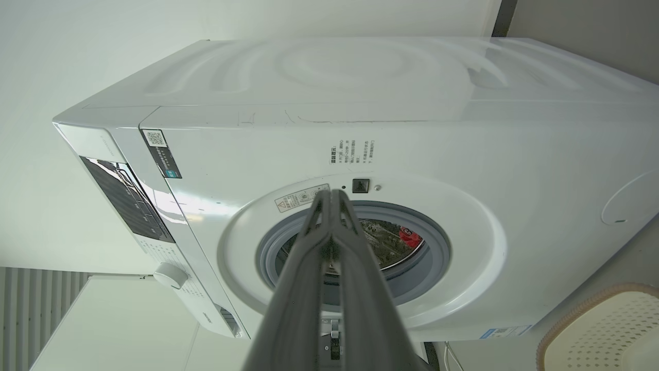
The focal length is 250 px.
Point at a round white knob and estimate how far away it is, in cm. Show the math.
Pixel: (170, 276)
Edge pixels: (156, 269), (183, 282)
Apparent span = √((183 − 156)² + (282 − 269)²) = 30 px
Physical span ≈ 5.2 cm
Distance from the camera = focal length × physical span / apparent span = 250 × 5.2 / 30 = 43.3 cm
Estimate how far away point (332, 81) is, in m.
0.366
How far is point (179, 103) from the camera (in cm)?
30.0
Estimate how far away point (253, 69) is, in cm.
41.2
